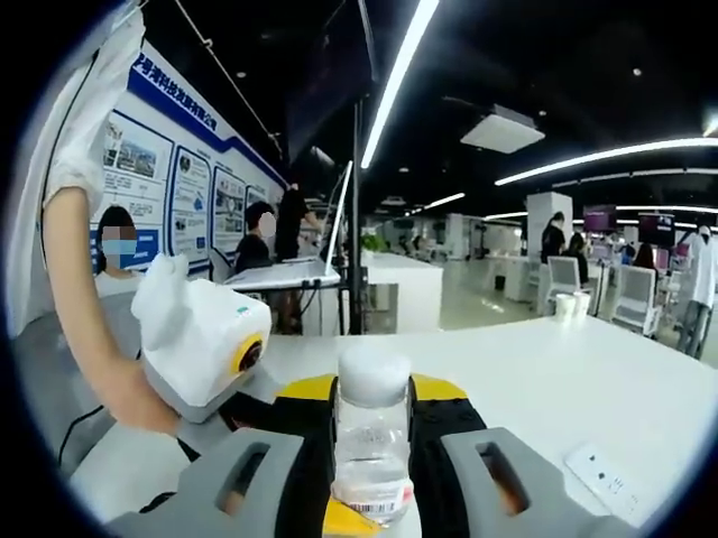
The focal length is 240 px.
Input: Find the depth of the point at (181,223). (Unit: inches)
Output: approximately 63.2 inches
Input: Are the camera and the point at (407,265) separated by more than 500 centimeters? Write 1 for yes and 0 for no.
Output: 0
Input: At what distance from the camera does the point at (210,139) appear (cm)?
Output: approximately 182.7 centimeters
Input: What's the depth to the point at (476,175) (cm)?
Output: approximately 454.2 centimeters
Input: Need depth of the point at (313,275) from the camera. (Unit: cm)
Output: approximately 49.6 centimeters
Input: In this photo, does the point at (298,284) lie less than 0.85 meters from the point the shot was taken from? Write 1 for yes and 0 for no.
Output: 1
